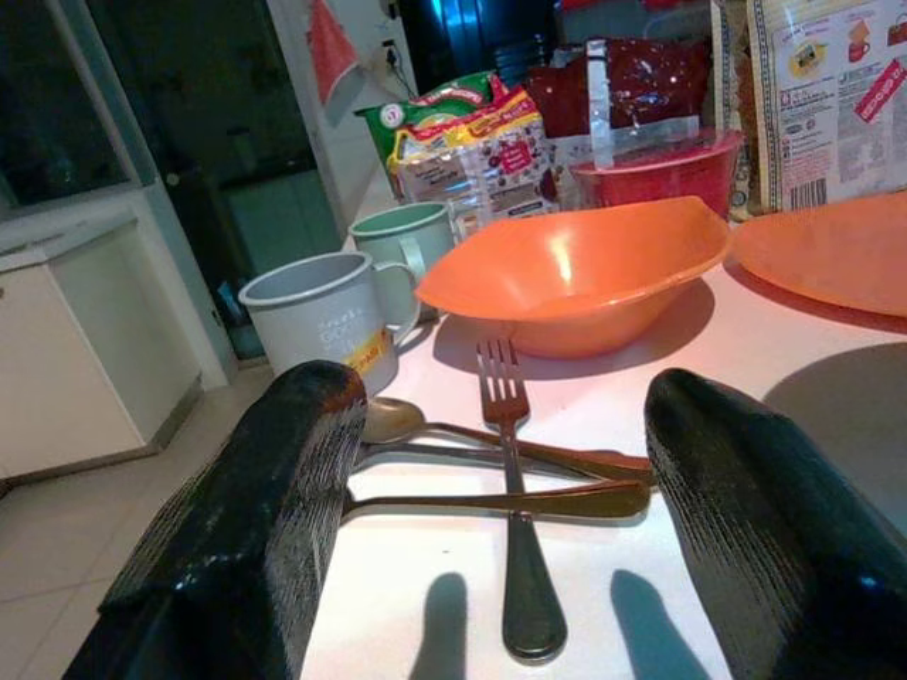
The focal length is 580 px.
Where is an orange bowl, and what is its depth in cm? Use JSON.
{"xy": [577, 282], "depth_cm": 39.5}
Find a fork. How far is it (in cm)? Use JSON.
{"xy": [533, 626], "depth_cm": 18.4}
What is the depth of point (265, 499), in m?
0.064
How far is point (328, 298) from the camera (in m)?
0.318
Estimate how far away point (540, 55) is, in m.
0.571
